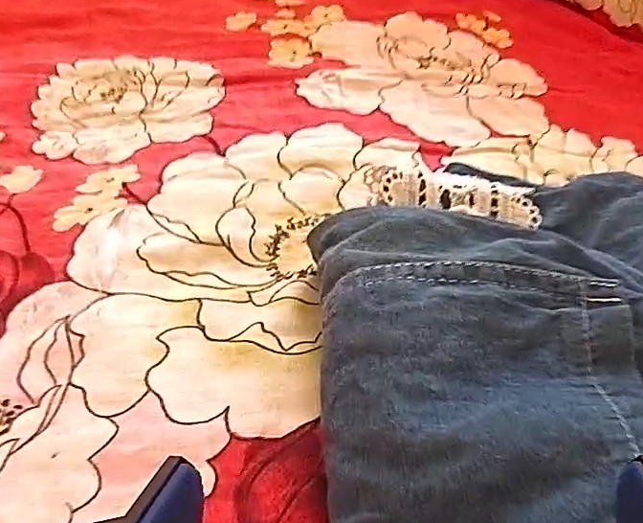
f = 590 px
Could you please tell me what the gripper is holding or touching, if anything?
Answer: The gripper doesn't appear to be holding anything.
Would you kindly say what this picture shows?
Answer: The picture shows a blue denim garment and some cream lace lying on a red floral fabric, with the tips of a gripper at the edges.
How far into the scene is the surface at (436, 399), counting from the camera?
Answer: The range from the camera to the surface at (436, 399) is 144 mm.
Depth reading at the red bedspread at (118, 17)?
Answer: The z-distance from the camera to the red bedspread at (118, 17) is 387 mm.
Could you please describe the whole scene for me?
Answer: A red fabric printed with large cream flowers and smaller yellowish blossoms covers the surface. A blue denim garment with visible stitching lies on the right, with a piece of cream lace showing behind its upper edge. Two dark blue gripper tips poke in at the bottom and right edges.
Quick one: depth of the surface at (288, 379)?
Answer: The surface at (288, 379) is at a depth of 188 mm.
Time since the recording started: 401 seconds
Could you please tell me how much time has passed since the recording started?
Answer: 401 seconds have passed since the recording started.
